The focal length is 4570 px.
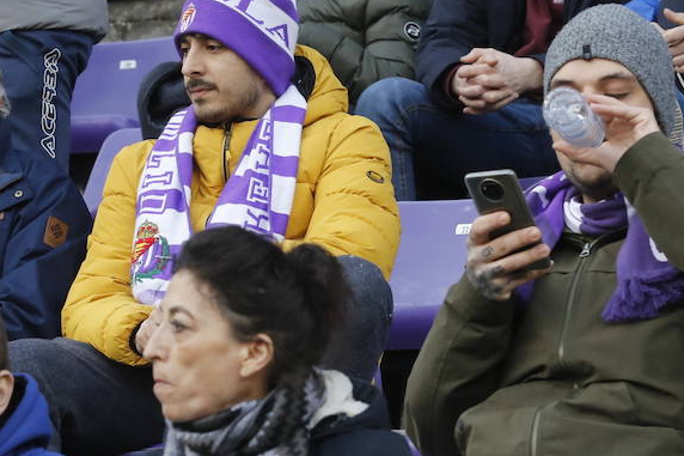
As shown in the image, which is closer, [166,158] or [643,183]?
[643,183]

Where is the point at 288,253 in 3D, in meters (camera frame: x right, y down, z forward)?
(-0.07, 0.03, 6.18)

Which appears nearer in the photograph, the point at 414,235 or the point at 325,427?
the point at 325,427

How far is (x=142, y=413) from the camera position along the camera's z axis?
26.9 feet

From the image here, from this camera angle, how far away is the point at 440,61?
34.0 ft

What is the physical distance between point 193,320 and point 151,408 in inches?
88.1

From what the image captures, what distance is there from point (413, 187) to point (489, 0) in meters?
0.68

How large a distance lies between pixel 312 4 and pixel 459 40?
63cm

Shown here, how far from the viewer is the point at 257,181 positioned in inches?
333

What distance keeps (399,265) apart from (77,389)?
1665 millimetres

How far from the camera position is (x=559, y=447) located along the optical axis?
672 cm

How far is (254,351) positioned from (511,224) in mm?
831

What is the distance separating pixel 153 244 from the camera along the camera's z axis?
8.36 m

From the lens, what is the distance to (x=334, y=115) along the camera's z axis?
878 centimetres

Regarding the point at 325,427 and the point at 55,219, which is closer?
the point at 325,427

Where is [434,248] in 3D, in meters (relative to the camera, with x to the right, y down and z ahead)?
(0.19, 0.04, 9.55)

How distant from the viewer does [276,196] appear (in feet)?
27.8

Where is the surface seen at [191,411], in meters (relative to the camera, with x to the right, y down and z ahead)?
(-0.20, 0.24, 5.96)

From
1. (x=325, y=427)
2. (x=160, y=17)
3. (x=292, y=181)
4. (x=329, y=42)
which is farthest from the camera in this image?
(x=160, y=17)

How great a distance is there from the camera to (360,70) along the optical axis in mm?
10989

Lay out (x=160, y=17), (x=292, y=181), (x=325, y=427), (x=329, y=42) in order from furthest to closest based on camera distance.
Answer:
(x=160, y=17) > (x=329, y=42) > (x=292, y=181) > (x=325, y=427)

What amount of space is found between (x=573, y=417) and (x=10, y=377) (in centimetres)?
85

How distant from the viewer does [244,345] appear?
5.99 m
